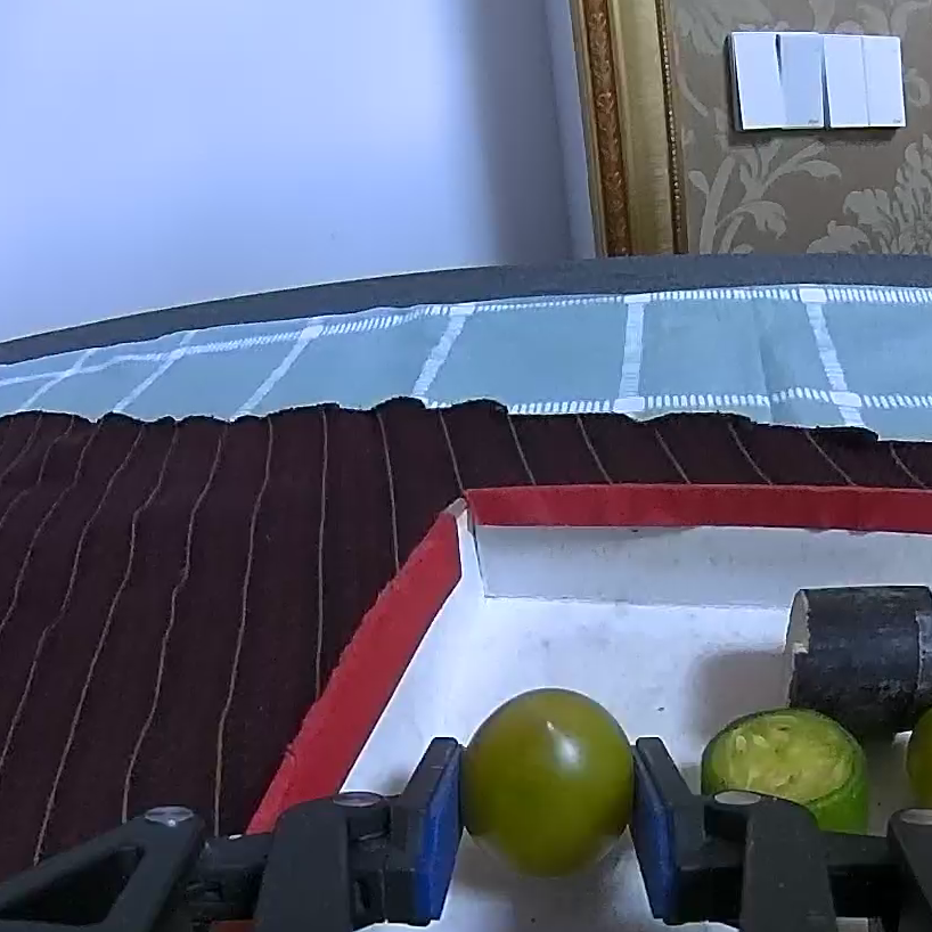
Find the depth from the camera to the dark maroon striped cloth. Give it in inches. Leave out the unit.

9.9

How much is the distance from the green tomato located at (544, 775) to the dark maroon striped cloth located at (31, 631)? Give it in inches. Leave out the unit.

8.3

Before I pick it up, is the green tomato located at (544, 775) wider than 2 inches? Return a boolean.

false

